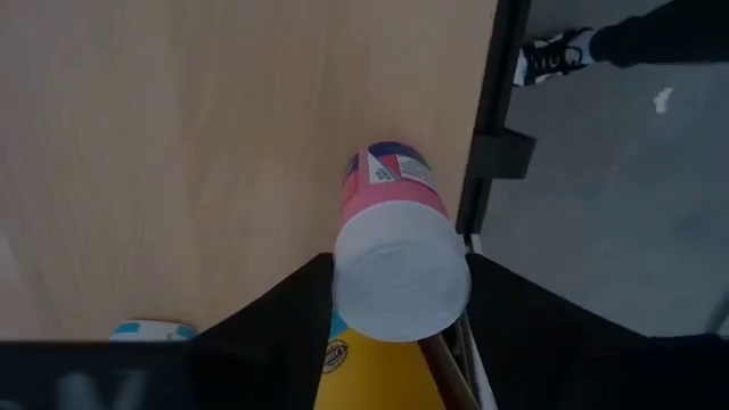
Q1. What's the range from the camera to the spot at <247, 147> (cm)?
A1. approx. 15.3 cm

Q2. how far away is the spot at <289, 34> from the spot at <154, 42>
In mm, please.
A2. approx. 49 mm

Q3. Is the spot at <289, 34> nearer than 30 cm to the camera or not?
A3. yes

